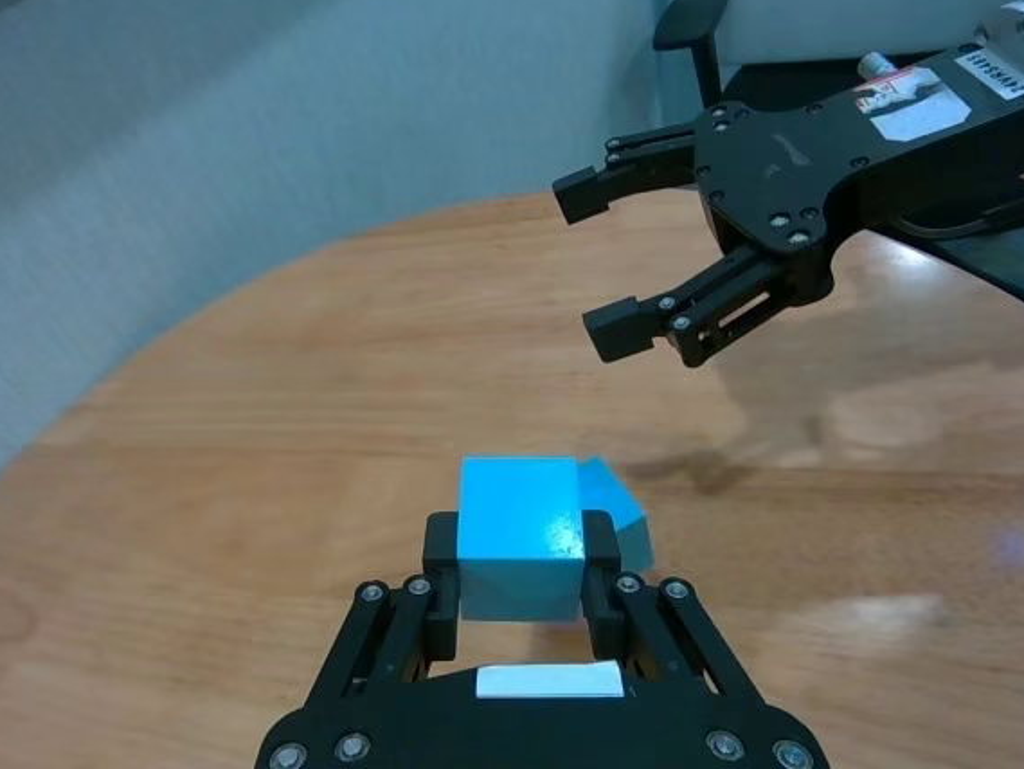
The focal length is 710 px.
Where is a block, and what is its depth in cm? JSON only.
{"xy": [520, 503], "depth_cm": 17.3}
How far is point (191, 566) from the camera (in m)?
0.33
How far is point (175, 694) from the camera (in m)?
0.29
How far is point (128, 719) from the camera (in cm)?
28.3
